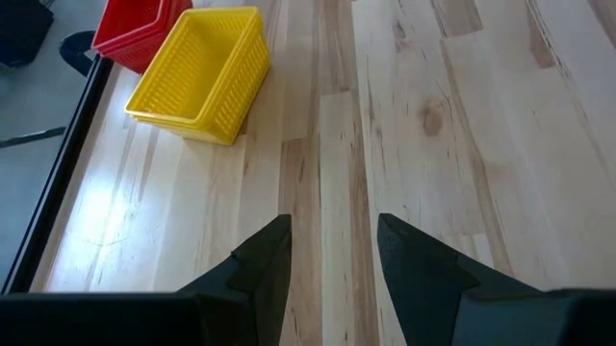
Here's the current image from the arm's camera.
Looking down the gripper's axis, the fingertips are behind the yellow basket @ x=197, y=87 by 33.3 centimetres.
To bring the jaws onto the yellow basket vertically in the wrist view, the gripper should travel 2.5 centimetres up.
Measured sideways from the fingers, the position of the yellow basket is 16.2 centimetres to the left.
